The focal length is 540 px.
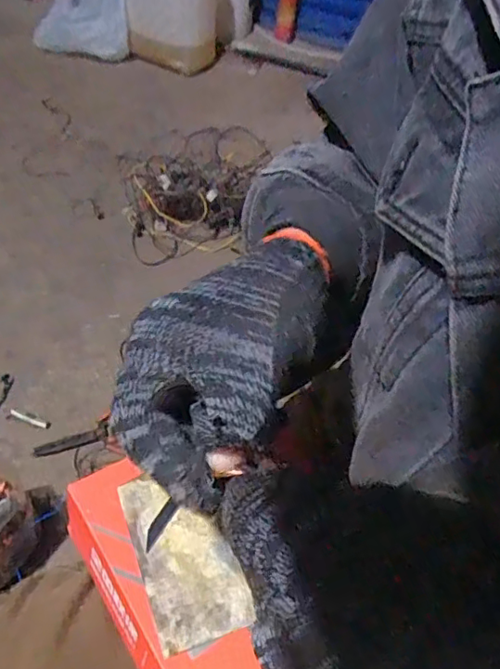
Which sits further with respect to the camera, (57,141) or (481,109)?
(57,141)

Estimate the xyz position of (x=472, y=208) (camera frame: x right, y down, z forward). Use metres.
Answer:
(0.077, -0.043, 0.187)

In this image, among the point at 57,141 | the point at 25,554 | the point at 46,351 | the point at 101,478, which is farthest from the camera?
the point at 57,141

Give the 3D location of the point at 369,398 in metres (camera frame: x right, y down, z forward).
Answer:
(0.070, 0.037, 0.320)

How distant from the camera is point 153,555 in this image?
32.6 centimetres

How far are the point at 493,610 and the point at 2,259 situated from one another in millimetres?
1049

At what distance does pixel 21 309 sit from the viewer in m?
0.994

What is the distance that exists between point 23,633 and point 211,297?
10.43 inches

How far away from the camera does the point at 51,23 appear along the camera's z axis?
4.688 feet

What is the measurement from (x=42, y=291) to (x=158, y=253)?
24.4 centimetres

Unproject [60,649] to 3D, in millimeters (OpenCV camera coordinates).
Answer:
(-117, 193, 341)

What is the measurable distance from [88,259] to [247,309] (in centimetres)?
90.8

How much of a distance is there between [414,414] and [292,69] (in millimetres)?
1635

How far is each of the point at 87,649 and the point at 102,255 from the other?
84.1 centimetres

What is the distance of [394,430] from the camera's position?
0.287 meters

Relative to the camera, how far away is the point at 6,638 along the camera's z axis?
1.138ft

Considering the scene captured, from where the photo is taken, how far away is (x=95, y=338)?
3.230 feet

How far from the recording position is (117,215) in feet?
3.704

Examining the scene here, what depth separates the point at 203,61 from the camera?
166.0 cm

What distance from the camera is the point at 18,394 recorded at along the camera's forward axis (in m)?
0.886

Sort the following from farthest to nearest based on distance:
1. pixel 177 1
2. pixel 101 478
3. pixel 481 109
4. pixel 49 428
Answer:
pixel 177 1
pixel 49 428
pixel 101 478
pixel 481 109

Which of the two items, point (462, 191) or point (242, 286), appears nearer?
point (462, 191)

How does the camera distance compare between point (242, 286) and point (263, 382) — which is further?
point (242, 286)
